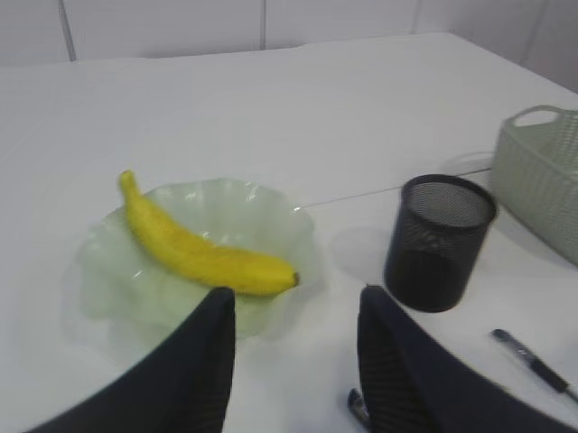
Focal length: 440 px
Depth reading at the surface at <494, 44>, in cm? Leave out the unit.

119.7

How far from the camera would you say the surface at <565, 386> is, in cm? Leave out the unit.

35.7

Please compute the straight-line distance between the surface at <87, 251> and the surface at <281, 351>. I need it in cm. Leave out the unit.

19.9

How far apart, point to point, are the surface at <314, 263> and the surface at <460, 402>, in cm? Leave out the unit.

35.9

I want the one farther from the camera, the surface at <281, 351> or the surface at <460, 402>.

surface at <281, 351>

